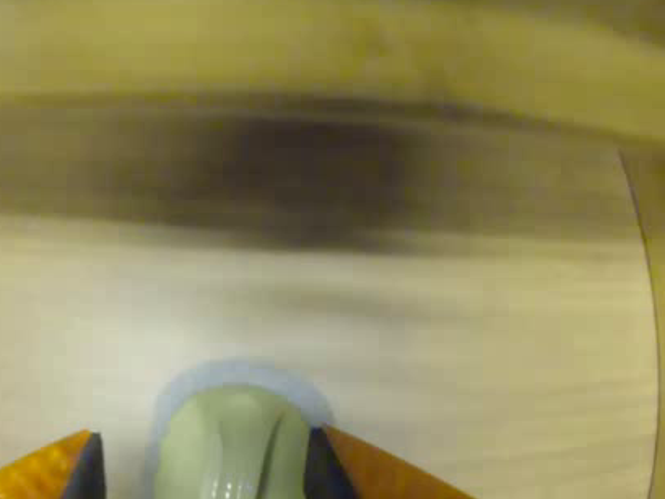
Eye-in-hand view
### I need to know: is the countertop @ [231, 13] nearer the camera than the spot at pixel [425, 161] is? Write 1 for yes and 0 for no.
1

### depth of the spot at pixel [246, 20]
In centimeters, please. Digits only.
14.2

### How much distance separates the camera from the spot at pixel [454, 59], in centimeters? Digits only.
14.9

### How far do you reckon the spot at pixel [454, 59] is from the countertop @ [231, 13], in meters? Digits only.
0.070

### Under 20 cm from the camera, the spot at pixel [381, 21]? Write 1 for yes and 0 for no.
1

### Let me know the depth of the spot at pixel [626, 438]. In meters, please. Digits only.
0.219

